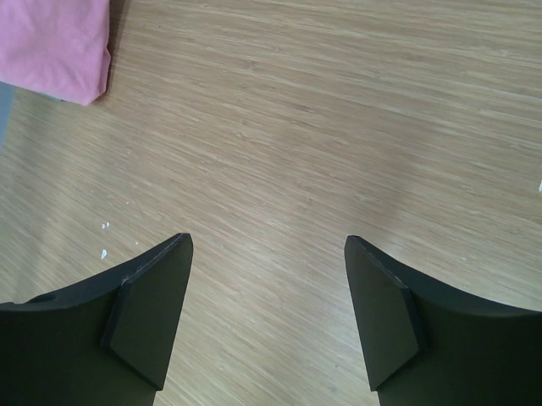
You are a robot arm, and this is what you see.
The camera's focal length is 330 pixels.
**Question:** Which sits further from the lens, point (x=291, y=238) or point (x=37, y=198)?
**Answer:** point (x=37, y=198)

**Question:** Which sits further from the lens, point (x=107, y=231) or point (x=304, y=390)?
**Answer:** point (x=107, y=231)

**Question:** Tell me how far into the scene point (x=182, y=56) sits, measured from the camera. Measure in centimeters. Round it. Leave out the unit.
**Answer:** 44

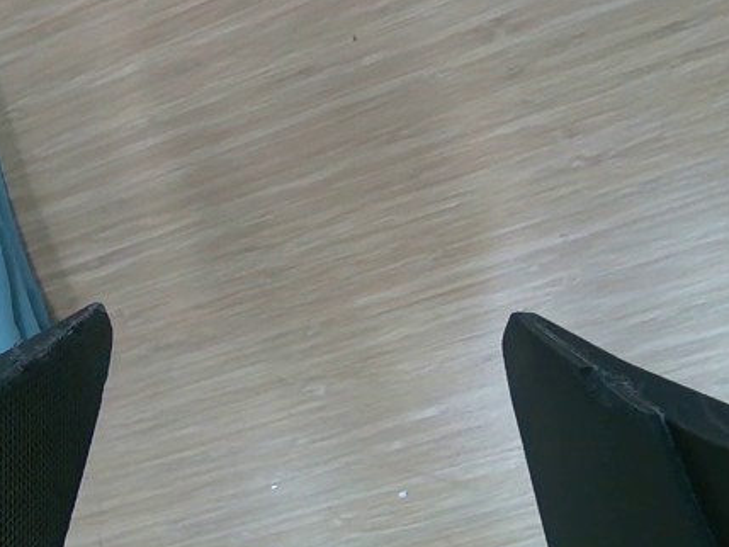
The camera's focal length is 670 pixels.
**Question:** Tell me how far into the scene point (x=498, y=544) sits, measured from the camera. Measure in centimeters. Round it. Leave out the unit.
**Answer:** 37

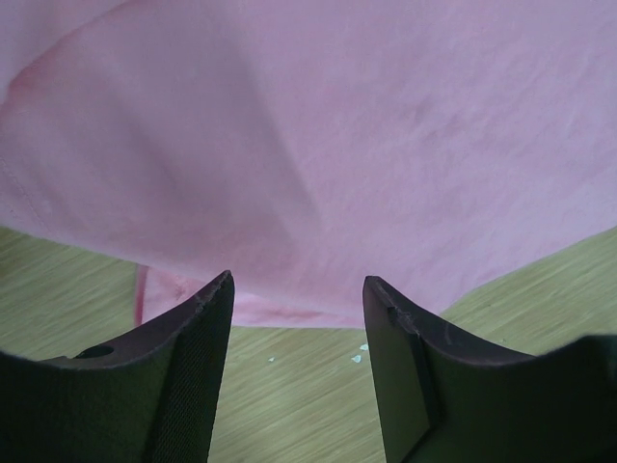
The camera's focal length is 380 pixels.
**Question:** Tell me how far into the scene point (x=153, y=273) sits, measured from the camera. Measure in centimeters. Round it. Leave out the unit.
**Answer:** 18

